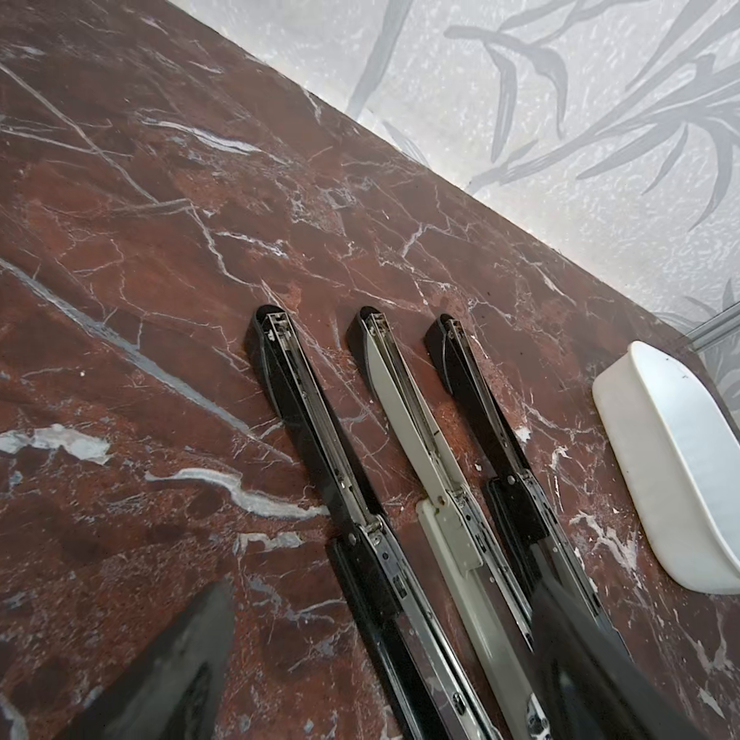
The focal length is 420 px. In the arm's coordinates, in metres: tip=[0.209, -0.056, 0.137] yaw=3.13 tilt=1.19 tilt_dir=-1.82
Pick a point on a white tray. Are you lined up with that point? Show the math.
White tray: at (716, 533)
Where the gripper would land if it went straight down: (219, 662)
Error right in the image: about 0.366 m
Error up in the image: about 0.091 m
Image right, in the arm's axes = (cos(yaw), sin(yaw)) = (cos(3.13), sin(3.13)) = (-1.000, 0.012)
Image up, in the arm's axes = (-sin(yaw), cos(yaw)) = (-0.012, -1.000)
Move = error right * image right + error up * image up = 0.366 * (-1.000, 0.012) + 0.091 * (-0.012, -1.000) = (-0.367, -0.087) m
New position = tip + move = (0.209, -0.056) + (-0.367, -0.087) = (-0.158, -0.143) m
Distance to move = sqrt((-0.367)^2 + (-0.087)^2) = 0.377 m
Lined up (within 0.02 m)? 0.377 >= 0.02, so no
